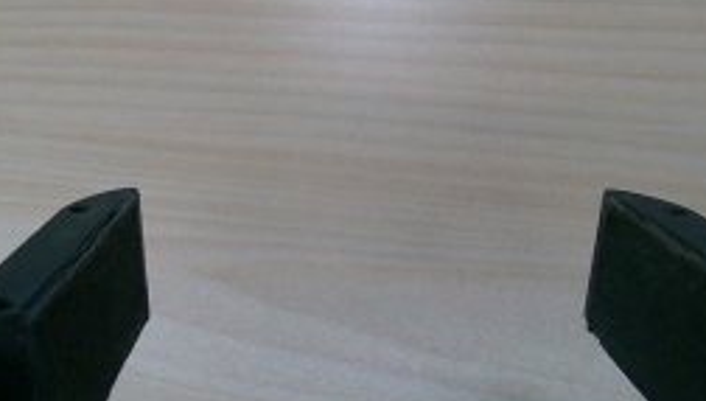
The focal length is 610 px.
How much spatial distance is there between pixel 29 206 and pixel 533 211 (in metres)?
0.140

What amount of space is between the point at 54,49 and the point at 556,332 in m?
0.180

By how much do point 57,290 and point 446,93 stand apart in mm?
137

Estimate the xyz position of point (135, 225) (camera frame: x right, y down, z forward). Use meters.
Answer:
(-0.034, 0.004, 0.092)

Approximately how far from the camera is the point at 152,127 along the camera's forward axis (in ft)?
0.596

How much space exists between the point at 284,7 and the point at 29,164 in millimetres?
97

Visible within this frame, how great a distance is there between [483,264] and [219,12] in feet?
0.407

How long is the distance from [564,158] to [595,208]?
0.017 meters

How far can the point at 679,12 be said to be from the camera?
7.67 inches

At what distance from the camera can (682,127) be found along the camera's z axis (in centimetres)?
17.3

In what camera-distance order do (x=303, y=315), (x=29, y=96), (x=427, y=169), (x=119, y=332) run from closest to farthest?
(x=119, y=332), (x=303, y=315), (x=427, y=169), (x=29, y=96)

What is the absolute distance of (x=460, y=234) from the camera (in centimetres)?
15.9

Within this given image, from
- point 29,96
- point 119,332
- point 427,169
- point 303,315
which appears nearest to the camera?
point 119,332

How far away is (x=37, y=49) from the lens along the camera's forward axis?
7.96 inches

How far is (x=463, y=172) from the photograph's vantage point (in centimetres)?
16.8

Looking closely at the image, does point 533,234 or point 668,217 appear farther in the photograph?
point 533,234

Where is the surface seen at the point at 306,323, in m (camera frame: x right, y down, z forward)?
(-0.011, 0.030, 0.148)

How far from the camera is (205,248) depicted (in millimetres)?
160

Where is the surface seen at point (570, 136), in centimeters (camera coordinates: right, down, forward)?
(6.0, -1.8, 17.3)

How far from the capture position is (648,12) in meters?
0.196

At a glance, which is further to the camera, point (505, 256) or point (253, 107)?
point (253, 107)

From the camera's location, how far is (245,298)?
15.2 centimetres

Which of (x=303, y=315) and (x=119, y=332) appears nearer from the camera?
(x=119, y=332)
